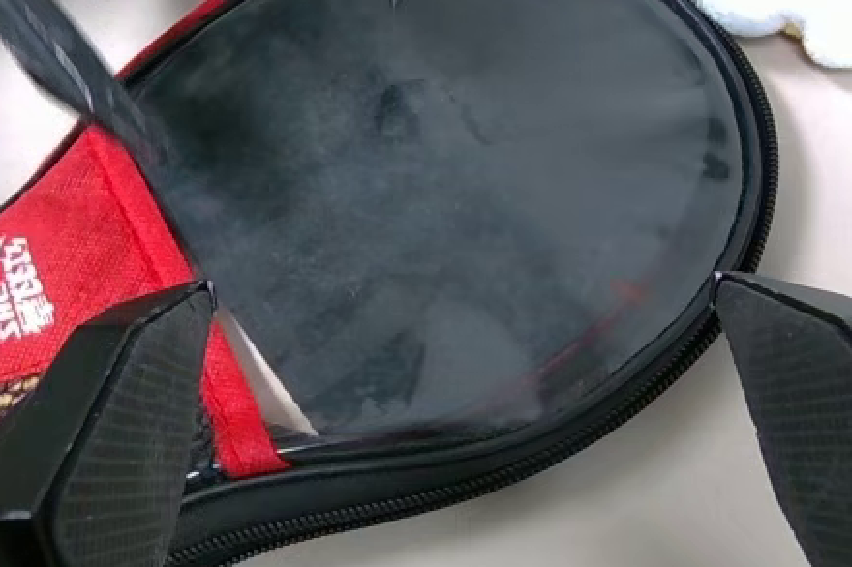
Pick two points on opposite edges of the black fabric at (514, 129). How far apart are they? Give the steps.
Real size ≈ 14.4 cm
Endpoints: (239, 317), (679, 18)
Size in the image = √((679 - 239)² + (317 - 18)²) = 532 px
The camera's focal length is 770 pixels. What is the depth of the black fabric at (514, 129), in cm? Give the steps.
Distance = focal length × real size / size in the image = 770 × 14.4 / 532 = 20.8 cm
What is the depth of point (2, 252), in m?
0.196
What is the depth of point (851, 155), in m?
0.197
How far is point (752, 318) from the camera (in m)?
0.096
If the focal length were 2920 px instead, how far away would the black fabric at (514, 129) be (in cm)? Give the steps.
Distance = focal length × real size / size in the image = 2920 × 14.4 / 532 = 79.0 cm
